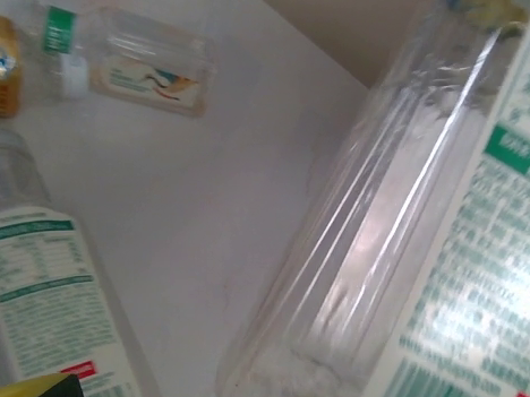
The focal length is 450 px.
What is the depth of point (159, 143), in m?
0.369
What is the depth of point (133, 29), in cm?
35.3
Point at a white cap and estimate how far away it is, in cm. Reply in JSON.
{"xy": [74, 66], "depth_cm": 31.2}
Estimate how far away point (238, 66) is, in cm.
50.5
